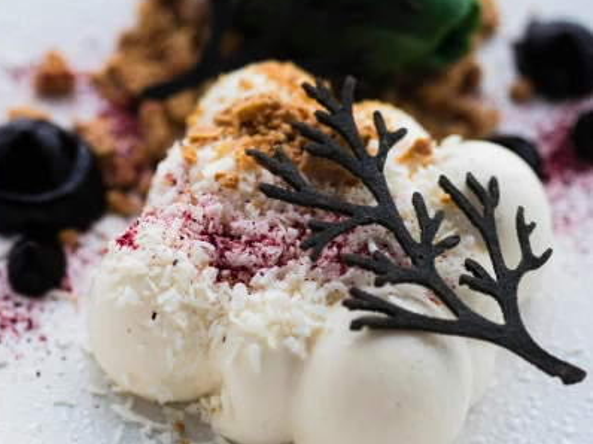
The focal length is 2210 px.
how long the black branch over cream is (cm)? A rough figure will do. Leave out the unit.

6

